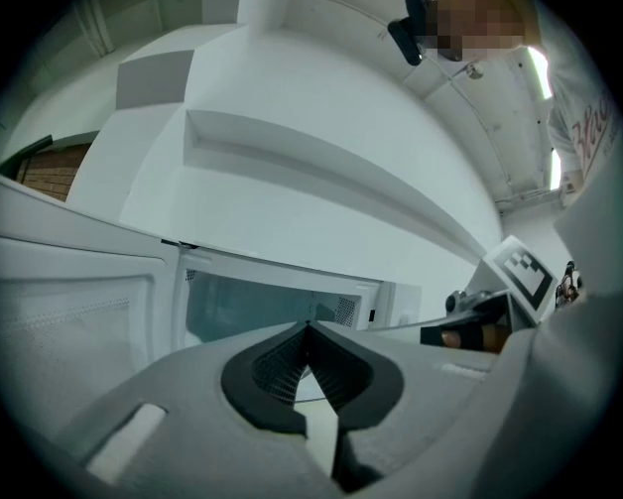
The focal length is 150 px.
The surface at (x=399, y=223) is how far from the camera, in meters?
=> Depth: 0.79 m.
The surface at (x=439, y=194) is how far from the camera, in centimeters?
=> Its depth is about 74 cm.
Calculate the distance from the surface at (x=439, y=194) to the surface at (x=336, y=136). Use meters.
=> roughly 0.75 m
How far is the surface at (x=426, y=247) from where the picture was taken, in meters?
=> Depth: 0.87 m.
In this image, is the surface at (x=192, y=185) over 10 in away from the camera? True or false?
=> true
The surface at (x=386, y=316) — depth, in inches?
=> 9 in from the camera.
